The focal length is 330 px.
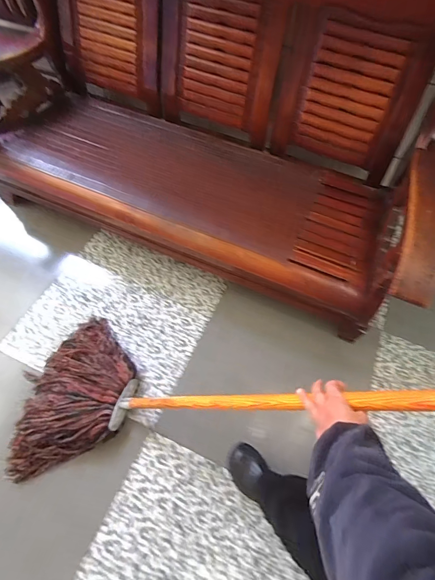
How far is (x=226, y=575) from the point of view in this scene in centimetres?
95.0

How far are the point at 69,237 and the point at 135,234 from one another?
550 millimetres

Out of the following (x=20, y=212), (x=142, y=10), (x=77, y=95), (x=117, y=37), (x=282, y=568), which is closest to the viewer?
(x=282, y=568)

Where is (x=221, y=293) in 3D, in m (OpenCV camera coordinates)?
(0.025, -0.007, 1.277)

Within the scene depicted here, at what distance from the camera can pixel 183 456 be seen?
1.066 m

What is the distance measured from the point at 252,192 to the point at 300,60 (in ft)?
1.542

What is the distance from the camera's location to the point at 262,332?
118.5 cm

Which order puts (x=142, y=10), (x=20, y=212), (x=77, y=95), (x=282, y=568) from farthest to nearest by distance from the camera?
(x=20, y=212)
(x=77, y=95)
(x=142, y=10)
(x=282, y=568)

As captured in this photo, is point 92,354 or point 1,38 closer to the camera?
point 92,354

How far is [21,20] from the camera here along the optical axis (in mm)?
1288

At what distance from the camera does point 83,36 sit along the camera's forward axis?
1.192 metres

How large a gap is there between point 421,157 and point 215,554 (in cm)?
123.5

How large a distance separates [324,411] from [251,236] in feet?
2.036

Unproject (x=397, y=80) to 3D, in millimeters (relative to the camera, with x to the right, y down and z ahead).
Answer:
(557, -654, 875)

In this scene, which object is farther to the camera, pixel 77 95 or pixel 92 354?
pixel 77 95

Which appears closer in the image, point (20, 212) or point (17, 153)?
point (17, 153)

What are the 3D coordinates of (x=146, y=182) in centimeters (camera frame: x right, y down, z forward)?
(-24.2, -39.3, 114.4)

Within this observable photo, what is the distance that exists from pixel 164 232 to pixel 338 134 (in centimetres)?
69.2

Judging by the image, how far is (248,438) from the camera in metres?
1.115

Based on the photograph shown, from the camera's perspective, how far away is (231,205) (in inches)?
43.47

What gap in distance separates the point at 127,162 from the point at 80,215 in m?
0.262

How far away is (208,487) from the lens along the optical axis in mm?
1029

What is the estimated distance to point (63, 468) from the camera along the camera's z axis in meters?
1.077
